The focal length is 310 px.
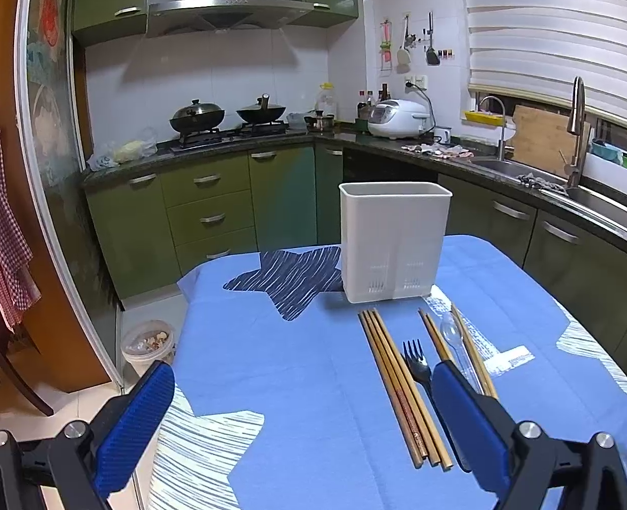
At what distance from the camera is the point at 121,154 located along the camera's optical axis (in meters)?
1.417

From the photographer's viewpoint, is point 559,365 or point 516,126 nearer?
point 559,365

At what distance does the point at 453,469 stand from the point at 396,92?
2.008m

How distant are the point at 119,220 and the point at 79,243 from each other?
0.313m

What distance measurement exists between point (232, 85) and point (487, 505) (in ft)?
7.475

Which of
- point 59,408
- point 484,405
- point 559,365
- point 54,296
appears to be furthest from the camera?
point 59,408

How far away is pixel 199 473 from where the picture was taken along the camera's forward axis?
21.3 cm

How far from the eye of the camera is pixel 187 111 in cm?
148.6

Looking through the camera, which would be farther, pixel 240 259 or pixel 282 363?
pixel 240 259

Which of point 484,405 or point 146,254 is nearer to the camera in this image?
point 484,405

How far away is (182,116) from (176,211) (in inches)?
21.08

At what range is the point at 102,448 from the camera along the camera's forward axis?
0.055 m

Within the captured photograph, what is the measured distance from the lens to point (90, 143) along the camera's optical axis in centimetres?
147.9

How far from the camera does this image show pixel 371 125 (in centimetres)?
153.6

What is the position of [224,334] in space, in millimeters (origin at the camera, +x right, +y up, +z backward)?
(-115, -102, -385)

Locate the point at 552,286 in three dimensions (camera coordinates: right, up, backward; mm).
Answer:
(710, -76, -725)

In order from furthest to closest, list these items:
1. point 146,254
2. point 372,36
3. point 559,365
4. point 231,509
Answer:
point 372,36 > point 146,254 > point 559,365 > point 231,509

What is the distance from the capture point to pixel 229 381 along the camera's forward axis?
1.035ft

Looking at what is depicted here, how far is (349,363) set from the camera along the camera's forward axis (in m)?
0.338

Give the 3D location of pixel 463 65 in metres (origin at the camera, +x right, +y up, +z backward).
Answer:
(0.800, 1.021, -1.307)

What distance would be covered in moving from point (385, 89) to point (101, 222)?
1.776 metres

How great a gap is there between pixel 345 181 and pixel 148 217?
3.388 feet

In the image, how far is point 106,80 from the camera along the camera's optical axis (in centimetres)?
141.7
